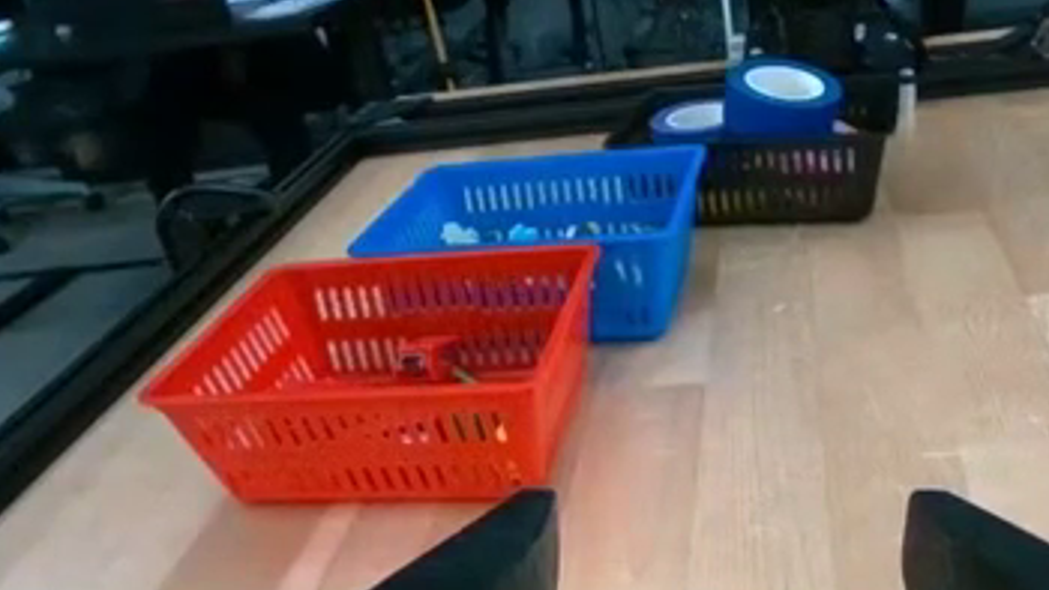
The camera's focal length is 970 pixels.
(1) The red basket near (x=313, y=426) lands on which side, right or left, if the image is flipped side-to-side?
Solution: Right
(2) If the blue tape roll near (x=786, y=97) is the target, which direction of camera turn would worsen the aim, right or left?
Solution: Left
(3) Suppose two copies of the blue tape roll slid sideways at the same speed in opposite directions. Which way, left or right, is the one that exits the photo first going?
Solution: Right
